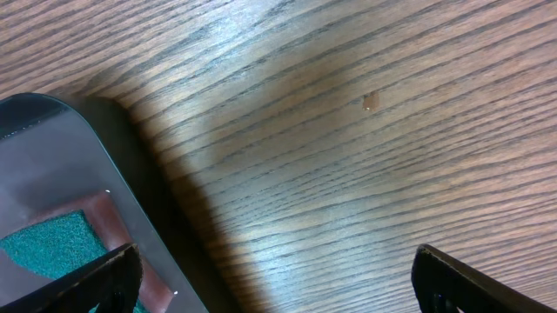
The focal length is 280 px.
How far to go forward till I'm level with the small crumb @ (372, 96), in cm? Tell me briefly.
8.3 centimeters from the fingertips.
From where this photo was taken, how far away is the green sponge @ (53, 247), in cm? Tell me briefly.
I'd say 15.5 centimeters.
Looking through the gripper camera, what's the vertical distance between the gripper's aim line and the small crumb @ (372, 96), in cm? Tell me briefly.
Approximately 3.6 centimeters up.
sideways move needed to align with the small crumb @ (372, 96), in cm? Tell me briefly.
Something like 5.3 centimeters right.
lateral delta fingertips to the green sponge @ (53, 247)
In cm, please. Tell me briefly.
12.4 centimeters left to line up with the green sponge @ (53, 247).
